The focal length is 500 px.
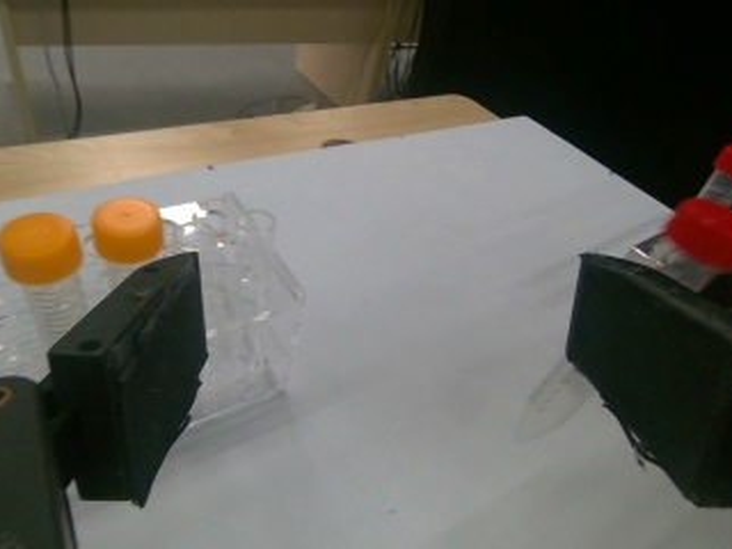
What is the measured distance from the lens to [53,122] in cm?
152.8

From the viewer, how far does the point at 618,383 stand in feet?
0.285

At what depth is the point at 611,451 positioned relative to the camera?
0.279 metres

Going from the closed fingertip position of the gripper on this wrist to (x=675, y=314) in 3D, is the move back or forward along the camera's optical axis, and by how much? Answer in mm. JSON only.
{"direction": "back", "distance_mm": 39}

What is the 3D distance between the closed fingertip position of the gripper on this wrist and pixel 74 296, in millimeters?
99

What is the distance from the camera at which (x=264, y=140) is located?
1.553 ft

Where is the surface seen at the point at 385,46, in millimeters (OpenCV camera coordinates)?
(65, -799, 1744)

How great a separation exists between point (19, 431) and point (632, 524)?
279mm

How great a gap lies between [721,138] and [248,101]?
1596mm

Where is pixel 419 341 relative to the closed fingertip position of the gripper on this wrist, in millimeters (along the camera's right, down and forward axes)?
(30, 34, 191)

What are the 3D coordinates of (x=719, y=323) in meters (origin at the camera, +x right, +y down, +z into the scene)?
(0.047, 0.007, 0.069)

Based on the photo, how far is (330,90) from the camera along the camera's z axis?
2.103 metres

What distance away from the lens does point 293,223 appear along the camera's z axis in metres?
0.361

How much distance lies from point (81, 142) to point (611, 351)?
447 mm

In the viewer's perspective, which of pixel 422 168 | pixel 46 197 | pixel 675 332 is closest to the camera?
pixel 675 332

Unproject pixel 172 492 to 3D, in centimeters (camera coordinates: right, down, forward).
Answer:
(-8.3, 9.4, 20.8)

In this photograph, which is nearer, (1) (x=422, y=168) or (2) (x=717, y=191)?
(2) (x=717, y=191)

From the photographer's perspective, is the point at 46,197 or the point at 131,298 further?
the point at 46,197

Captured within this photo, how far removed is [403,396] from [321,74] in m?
2.093

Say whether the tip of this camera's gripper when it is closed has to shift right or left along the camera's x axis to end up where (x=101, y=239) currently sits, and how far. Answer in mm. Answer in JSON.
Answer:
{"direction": "left", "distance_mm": 82}

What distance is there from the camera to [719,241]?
0.136m

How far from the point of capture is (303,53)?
7.338ft

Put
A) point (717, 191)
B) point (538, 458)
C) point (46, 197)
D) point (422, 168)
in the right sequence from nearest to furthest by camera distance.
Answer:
point (538, 458) → point (717, 191) → point (46, 197) → point (422, 168)

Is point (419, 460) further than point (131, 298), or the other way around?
point (419, 460)

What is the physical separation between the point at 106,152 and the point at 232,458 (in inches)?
12.02

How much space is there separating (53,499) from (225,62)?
2446mm

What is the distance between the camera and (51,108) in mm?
1583
